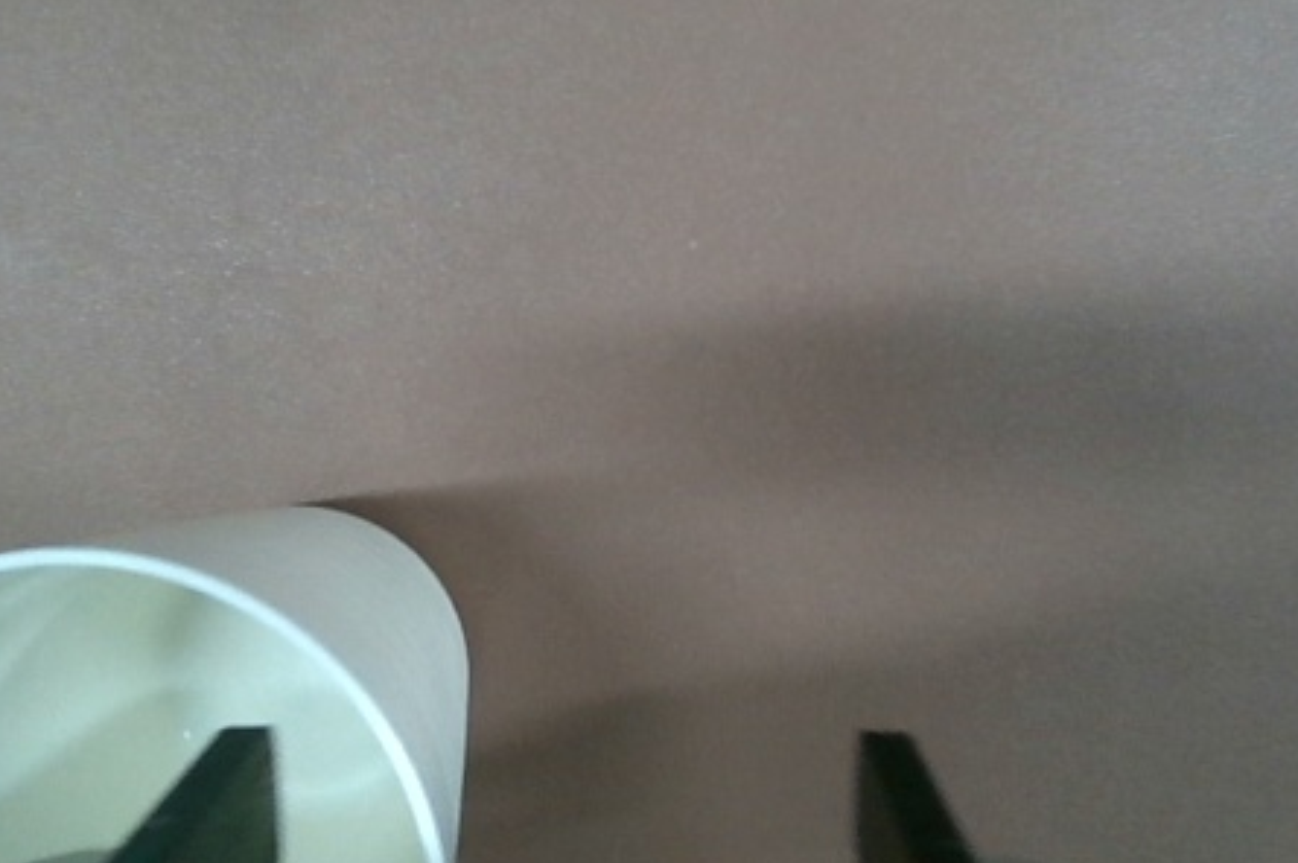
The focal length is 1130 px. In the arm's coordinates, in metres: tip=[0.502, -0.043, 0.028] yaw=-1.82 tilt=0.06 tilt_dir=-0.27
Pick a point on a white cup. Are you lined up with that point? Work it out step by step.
White cup: at (7, 709)
Where the gripper would land: (578, 725)
Gap right in the image ≈ -0.078 m
Gap up in the image ≈ 0.017 m
Image right, in the arm's axes = (cos(yaw), sin(yaw)) = (cos(-1.82), sin(-1.82)) = (-0.247, -0.969)
Image up, in the arm's axes = (-sin(yaw), cos(yaw)) = (0.969, -0.247)
Move = gap right * image right + gap up * image up = -0.078 * (-0.247, -0.969) + 0.017 * (0.969, -0.247) = (0.036, 0.071) m
Target = tip + move = (0.502, -0.043) + (0.036, 0.071) = (0.538, 0.028) m
Length of the move = sqrt(0.036^2 + 0.071^2) = 0.080 m
Lined up (within 0.02 m)? 0.080 >= 0.02, so no
